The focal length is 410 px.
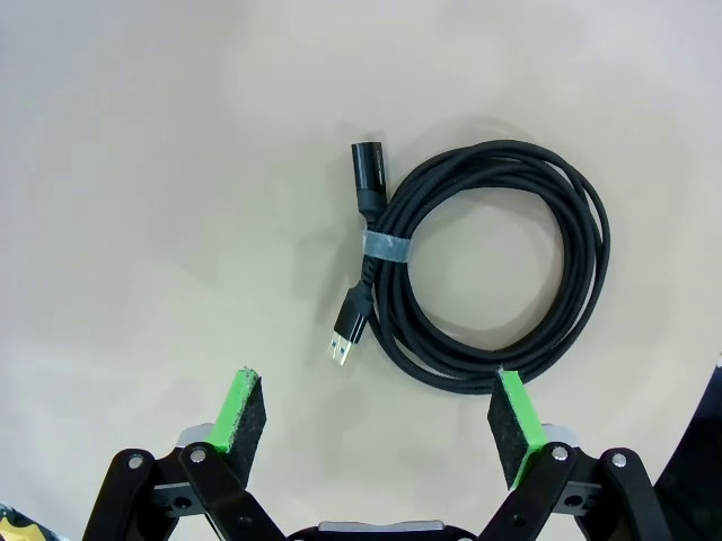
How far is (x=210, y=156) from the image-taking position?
18.2 cm

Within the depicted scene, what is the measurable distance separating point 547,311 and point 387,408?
0.10 meters

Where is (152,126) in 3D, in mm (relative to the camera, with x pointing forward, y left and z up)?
(177, 104, 78)

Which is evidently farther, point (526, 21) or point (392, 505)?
point (392, 505)

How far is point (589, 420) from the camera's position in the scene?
0.22 m

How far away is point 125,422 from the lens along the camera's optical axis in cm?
21.5

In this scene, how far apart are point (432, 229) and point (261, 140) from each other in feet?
0.30

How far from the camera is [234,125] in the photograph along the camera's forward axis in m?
0.18

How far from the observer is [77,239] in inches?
7.43

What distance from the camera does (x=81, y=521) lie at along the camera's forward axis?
0.789 feet

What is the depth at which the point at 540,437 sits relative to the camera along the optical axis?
3.80 inches

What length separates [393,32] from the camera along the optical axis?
17.0 cm

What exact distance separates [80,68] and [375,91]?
0.546ft

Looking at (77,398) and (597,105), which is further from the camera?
(77,398)

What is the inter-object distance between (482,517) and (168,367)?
0.735ft

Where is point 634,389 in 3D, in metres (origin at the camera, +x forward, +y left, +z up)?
(0.219, -0.180, -0.072)

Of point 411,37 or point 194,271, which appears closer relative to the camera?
point 411,37

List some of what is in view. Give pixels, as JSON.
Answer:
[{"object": "coiled black cable", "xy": [389, 266]}]
